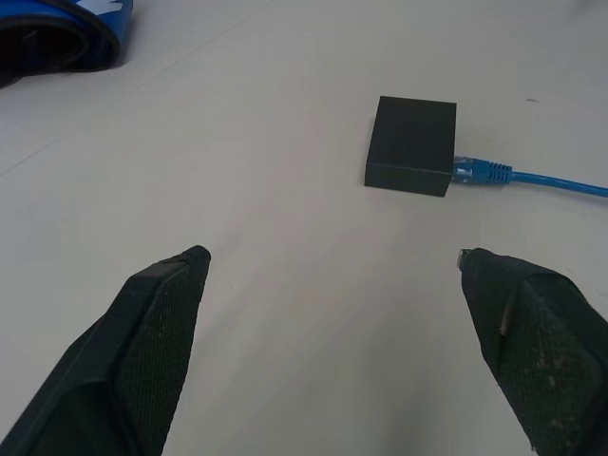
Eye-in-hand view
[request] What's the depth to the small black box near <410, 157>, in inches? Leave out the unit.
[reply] 8
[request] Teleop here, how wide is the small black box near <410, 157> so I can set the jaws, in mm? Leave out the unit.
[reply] 42
